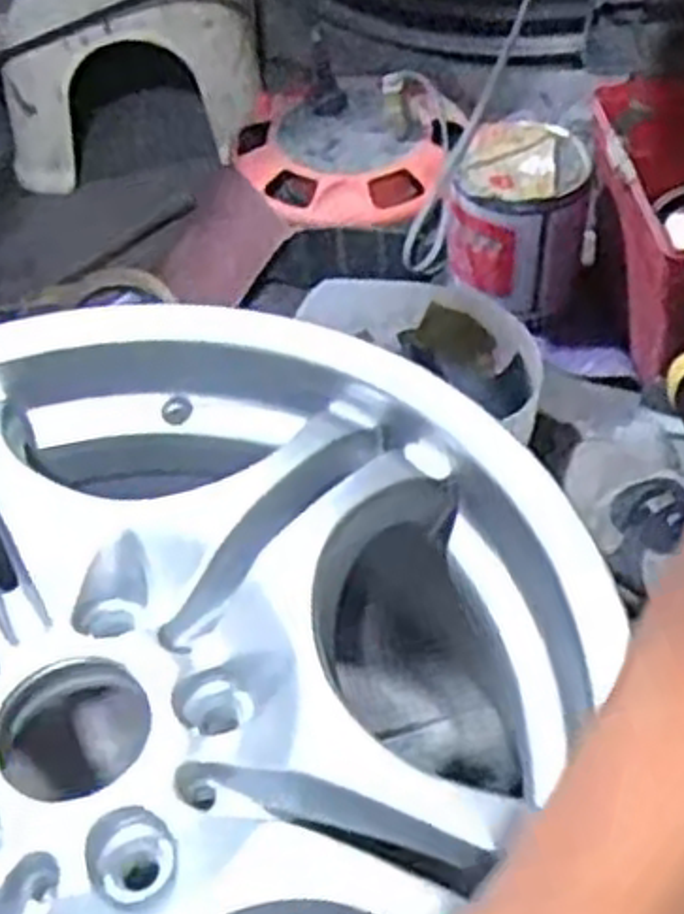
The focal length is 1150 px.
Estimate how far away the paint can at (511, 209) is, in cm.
88.7
